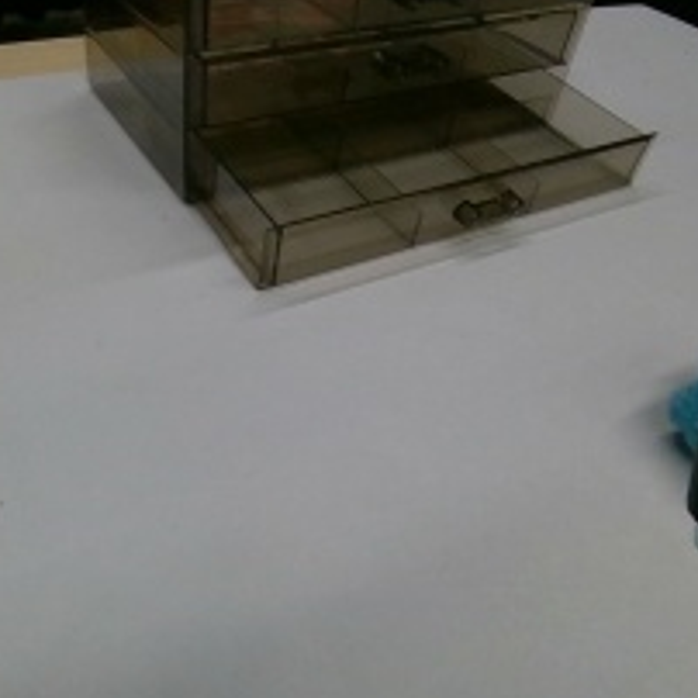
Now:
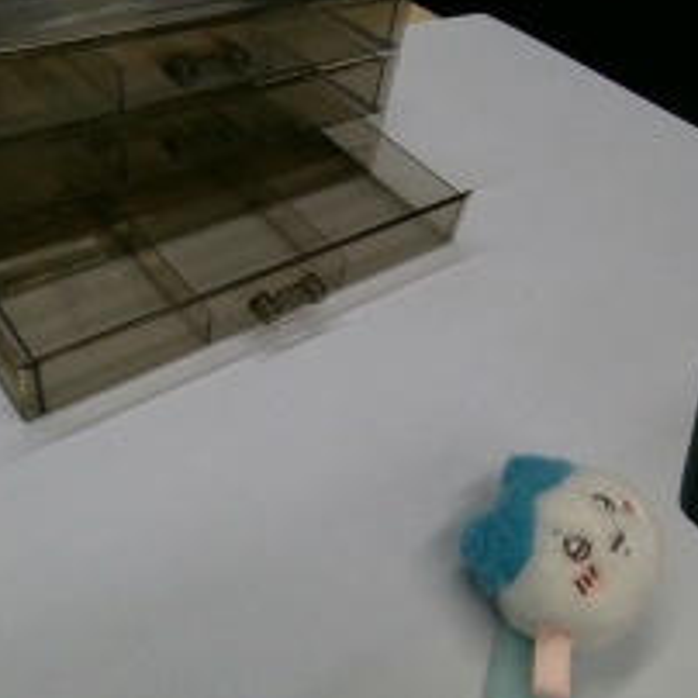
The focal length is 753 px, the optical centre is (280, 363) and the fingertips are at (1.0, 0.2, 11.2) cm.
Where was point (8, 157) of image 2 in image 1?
[258, 62]
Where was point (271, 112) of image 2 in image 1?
[469, 51]
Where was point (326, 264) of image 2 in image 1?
[522, 183]
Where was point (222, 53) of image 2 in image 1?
out of view
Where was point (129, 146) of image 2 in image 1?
[352, 66]
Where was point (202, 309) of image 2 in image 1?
[412, 207]
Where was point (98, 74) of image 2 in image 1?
out of view
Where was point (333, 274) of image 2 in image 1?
[527, 194]
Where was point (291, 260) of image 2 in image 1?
[492, 175]
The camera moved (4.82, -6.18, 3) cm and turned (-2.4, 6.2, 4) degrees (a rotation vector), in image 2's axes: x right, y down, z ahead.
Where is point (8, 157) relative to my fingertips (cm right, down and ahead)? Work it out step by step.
Match in image 1: (258, 62)
Lens distortion: small
Without the rotation = (258, 62) rotated by (2.4, -6.2, -4) degrees = (152, 27)
Shift in x = 152 - 8 = 144 px
Pixels from centre = 152 - 280 = -128 px
Depth = (focal length * move right - pixels from centre * move ahead) / shift = (753 * 4.82 - (-128) * 3) / 144 = (3629.46 - (-384)) / 144 = 4013.46 / 144 = 27.9 cm
Right of the camera = (x - centre x) * depth / focal length = (8 - 280) * 27.9 / 753 = -10.1 cm
Down from the camera = (y - centre y) * depth / focal length = (157 - 363) * 27.9 / 753 = -7.6 cm
Offset = (right, down, depth) - fingertips = (-10.1, -7.6, 27.9) - (1.0, 0.2, 11.2) = (-11.1, -7.8, 16.7) cm
Is that point where the fingertips would close? no
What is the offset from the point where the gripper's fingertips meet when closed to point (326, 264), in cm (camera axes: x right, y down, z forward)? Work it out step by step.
Match in image 1: (522, 183)
Lens distortion: small
Without the rotation = (522, 183) rotated by (2.4, -6.2, -4) degrees = (423, 141)
Shift in y = 141 - 264 = -123 px
Pixels from centre = 141 - 363 = -222 px
Depth = (focal length * move down - pixels from centre * move ahead) / shift = (753 * (-6.18) - (-222) * 3) / (-123) = (-4653.54 - (-666)) / (-123) = -3987.54 / (-123) = 32.4 cm
Right of the camera = (x - centre x) * depth / focal length = (326 - 280) * 32.4 / 753 = 2.0 cm
Down from the camera = (y - centre y) * depth / focal length = (264 - 363) * 32.4 / 753 = -4.3 cm
Offset = (right, down, depth) - fingertips = (2.0, -4.3, 32.4) - (1.0, 0.2, 11.2) = (1.0, -4.5, 21.2) cm
Is that point where the fingertips would close? no
